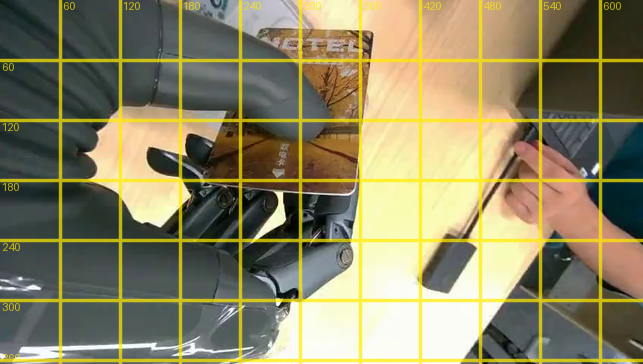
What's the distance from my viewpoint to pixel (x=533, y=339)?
Looks like 2813 mm.
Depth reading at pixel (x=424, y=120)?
Approximately 302 mm.
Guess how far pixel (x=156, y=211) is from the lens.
Depth: 218 mm.
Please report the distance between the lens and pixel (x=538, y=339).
2829 mm or so.
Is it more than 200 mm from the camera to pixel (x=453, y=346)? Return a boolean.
true
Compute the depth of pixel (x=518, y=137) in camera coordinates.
383 mm or so.
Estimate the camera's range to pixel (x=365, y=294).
Depth: 358 mm.
